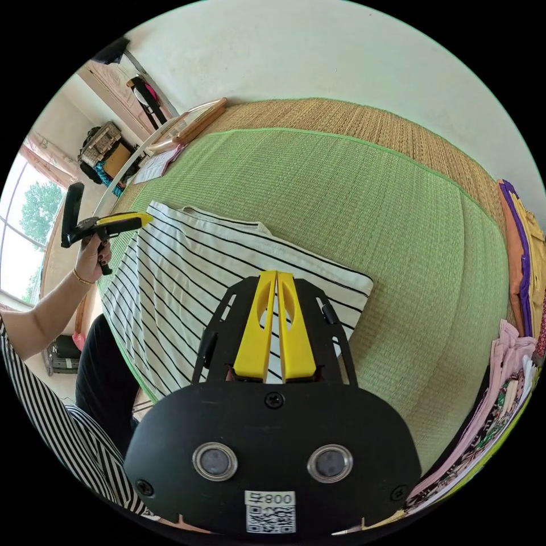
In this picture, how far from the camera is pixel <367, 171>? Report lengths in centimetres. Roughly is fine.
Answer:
Approx. 26 cm.
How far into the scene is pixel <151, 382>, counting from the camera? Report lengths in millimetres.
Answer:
Approx. 258 mm.
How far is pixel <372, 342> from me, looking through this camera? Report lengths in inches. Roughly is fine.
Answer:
Approx. 8 in.
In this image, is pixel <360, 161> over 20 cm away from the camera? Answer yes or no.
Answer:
Yes.
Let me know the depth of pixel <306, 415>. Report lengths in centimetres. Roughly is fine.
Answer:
Approx. 4 cm.
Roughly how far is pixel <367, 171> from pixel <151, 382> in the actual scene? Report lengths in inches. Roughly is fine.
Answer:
Approx. 27 in.
